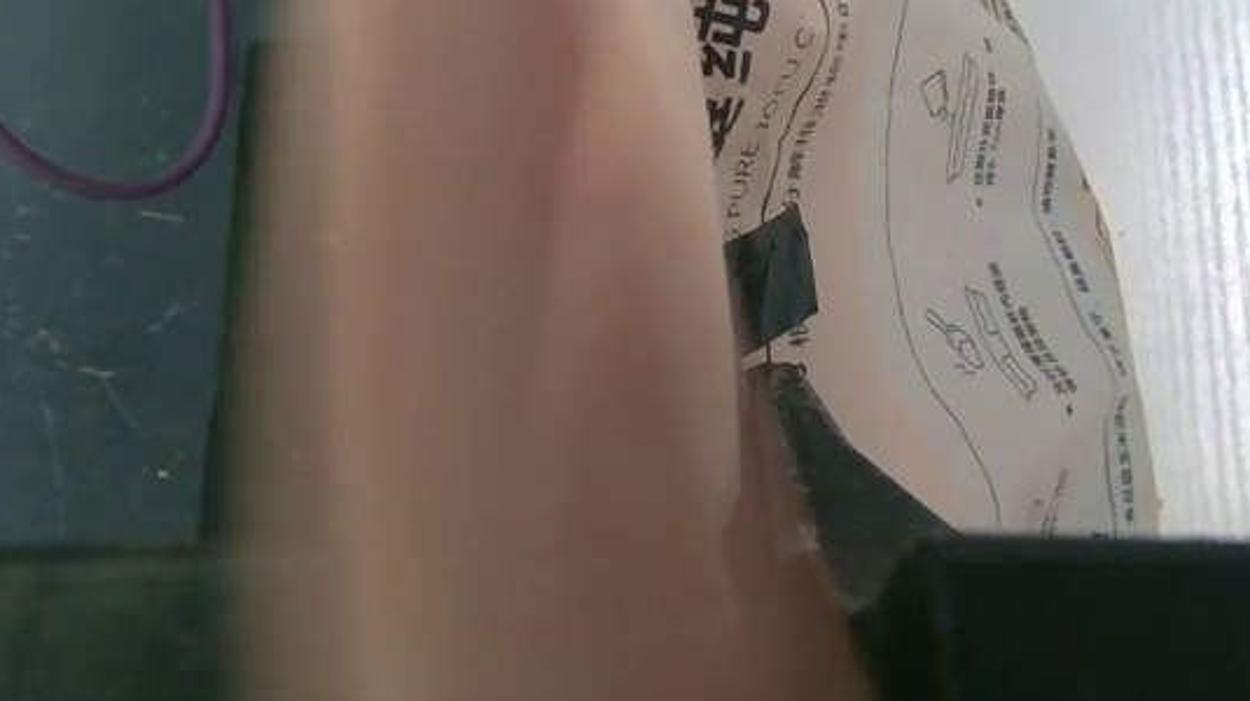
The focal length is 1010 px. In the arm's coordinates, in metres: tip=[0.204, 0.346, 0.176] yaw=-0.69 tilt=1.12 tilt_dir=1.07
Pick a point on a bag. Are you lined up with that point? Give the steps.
Bag: pixel (938, 169)
Where the gripper would land if lowered vertically: (944, 426)
Error right in the picture ≈ 0.026 m
Error up in the picture ≈ 0.037 m
Picture right, in the arm's axes = (cos(yaw), sin(yaw)) = (cos(-0.69), sin(-0.69)) = (0.771, -0.637)
Picture up, in the arm's axes = (-sin(yaw), cos(yaw)) = (0.637, 0.771)
Move = error right × picture right + error up × picture up = 0.026 × (0.771, -0.637) + 0.037 × (0.637, 0.771) = (0.044, 0.012) m
Target = tip + move = (0.204, 0.346) + (0.044, 0.012) = (0.248, 0.358) m
Length of the move = √(0.044² + 0.012²) = 0.046 m
Lined up (within 0.02 m)? 0.046 ≥ 0.02, so no
